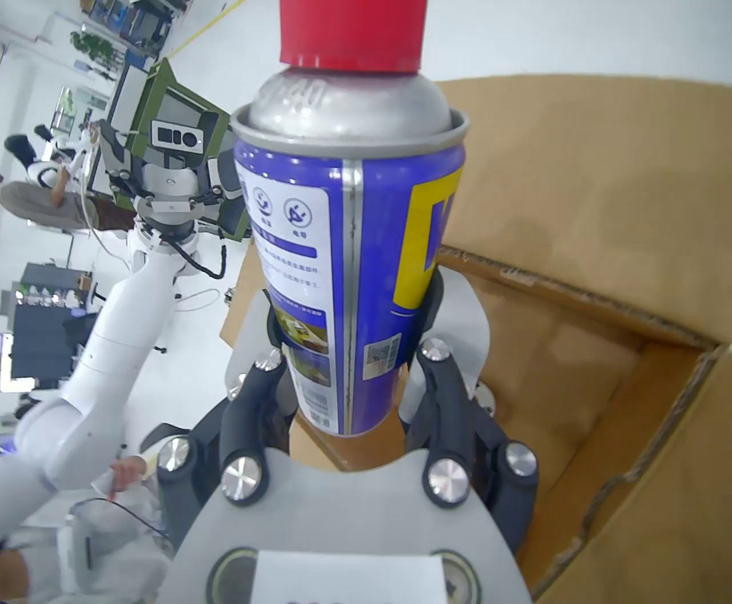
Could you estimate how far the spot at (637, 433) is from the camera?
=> 167 mm
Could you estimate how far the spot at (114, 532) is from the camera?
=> 652 mm
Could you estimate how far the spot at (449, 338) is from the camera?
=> 89 mm
